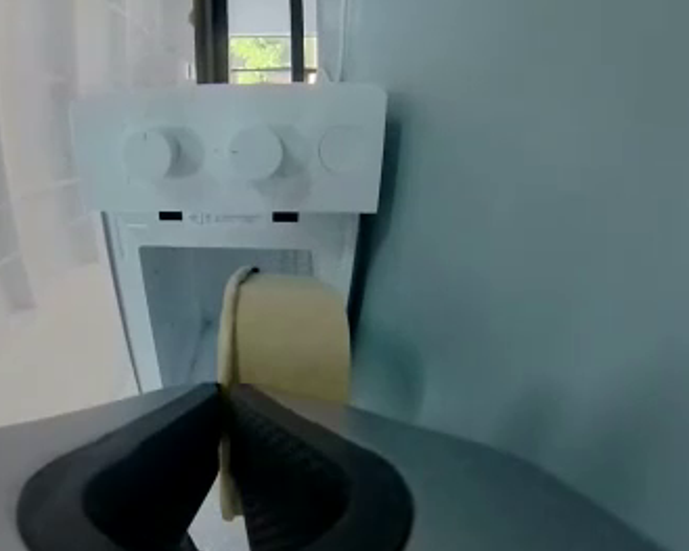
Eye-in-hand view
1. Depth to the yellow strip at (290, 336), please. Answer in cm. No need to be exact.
12 centimeters.
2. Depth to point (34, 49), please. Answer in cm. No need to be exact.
193 centimeters.
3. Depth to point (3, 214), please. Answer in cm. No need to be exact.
198 centimeters.
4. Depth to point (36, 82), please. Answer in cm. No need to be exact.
212 centimeters.
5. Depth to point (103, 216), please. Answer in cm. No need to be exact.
22 centimeters.
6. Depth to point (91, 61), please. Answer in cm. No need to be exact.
288 centimeters.
